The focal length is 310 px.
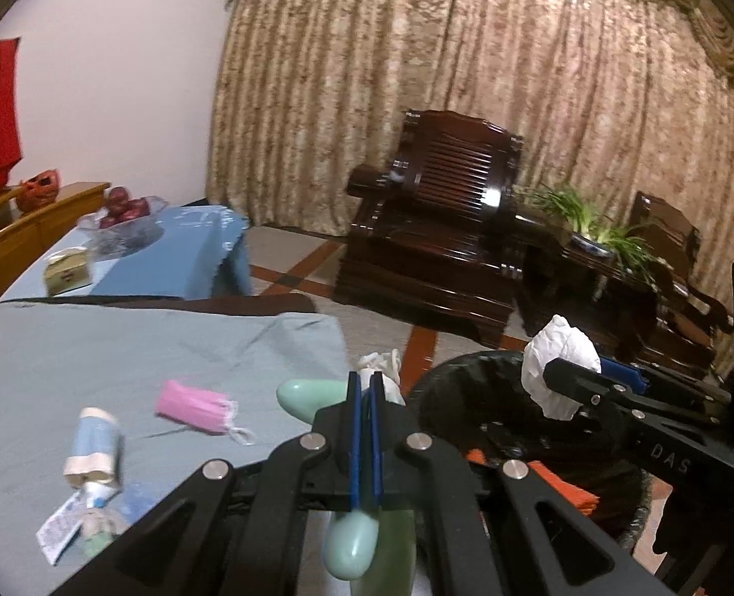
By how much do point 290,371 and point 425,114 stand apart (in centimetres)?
174.7

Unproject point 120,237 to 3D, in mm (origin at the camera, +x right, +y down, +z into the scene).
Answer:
(-565, -145, 538)

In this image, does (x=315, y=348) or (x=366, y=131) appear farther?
(x=366, y=131)

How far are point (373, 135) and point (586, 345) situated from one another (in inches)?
80.01

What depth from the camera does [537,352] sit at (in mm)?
163

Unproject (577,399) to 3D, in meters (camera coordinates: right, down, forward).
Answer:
(0.109, 0.051, 0.127)

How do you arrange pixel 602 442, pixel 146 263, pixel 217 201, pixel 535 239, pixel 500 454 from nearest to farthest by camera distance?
pixel 602 442
pixel 500 454
pixel 146 263
pixel 535 239
pixel 217 201

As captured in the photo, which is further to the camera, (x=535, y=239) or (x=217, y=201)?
(x=217, y=201)

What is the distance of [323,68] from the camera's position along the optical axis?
1.697m

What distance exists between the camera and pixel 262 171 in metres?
2.108

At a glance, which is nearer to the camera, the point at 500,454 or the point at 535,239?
the point at 500,454

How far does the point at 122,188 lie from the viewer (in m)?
0.554

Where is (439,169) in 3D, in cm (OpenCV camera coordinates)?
(41.6, -74.1, 164.7)

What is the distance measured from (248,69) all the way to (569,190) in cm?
235.5

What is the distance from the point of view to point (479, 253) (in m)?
1.314

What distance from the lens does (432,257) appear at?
1.244 meters

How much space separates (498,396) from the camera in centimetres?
40.9

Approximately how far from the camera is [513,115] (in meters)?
1.515

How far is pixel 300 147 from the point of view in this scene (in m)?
1.995

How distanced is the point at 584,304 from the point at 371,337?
1412 millimetres

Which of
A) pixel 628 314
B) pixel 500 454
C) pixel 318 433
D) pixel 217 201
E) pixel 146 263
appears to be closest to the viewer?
pixel 318 433

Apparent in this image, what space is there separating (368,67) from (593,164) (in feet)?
5.185

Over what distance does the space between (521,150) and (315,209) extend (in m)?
1.459
